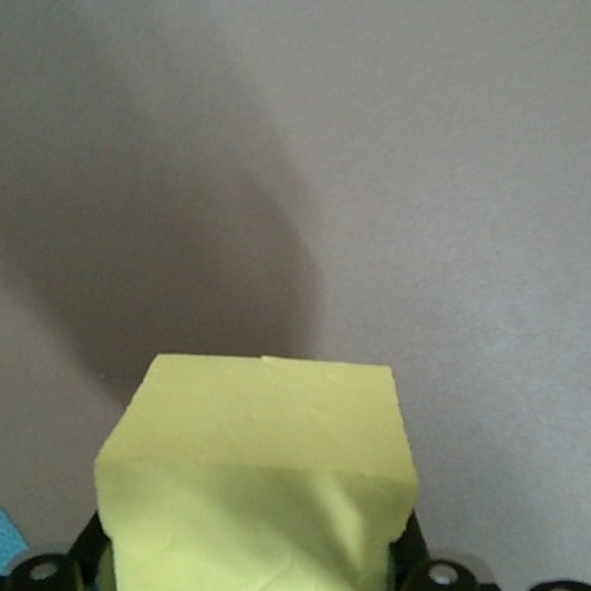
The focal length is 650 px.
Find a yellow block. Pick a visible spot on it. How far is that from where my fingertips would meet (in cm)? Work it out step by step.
Where the fingertips would meet: pixel (261, 534), depth ≈ 16.4 cm
Yellow block: pixel (257, 483), depth ≈ 12.4 cm
Forward = object depth - fingertip depth = 12.4 - 16.4 = -4.0 cm
Right of the fingertips ≈ 0.2 cm
Down from the fingertips ≈ -2.5 cm
Straight-line distance = √(forward² + right² + down²) = √((-4.0)² + 0.2² + (-2.5)²) = 4.7 cm
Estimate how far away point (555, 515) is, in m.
0.253
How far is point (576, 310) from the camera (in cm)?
22.6
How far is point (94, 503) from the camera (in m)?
0.246
